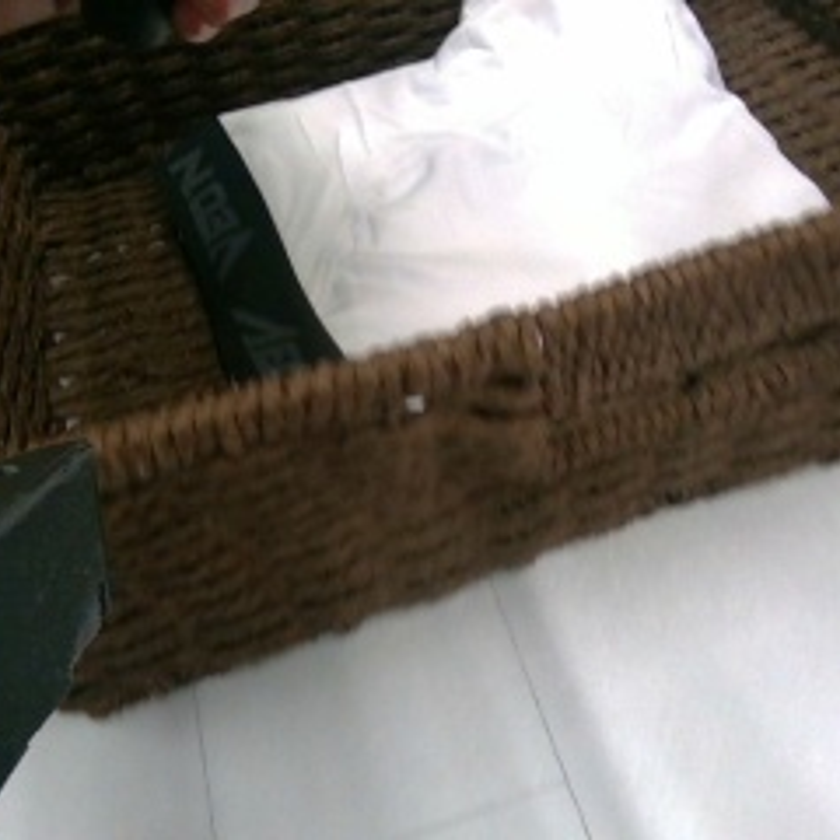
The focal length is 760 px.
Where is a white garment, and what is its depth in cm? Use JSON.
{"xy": [477, 180], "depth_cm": 29.8}
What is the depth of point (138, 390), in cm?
28.0
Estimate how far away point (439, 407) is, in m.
0.14
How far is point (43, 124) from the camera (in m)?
0.33
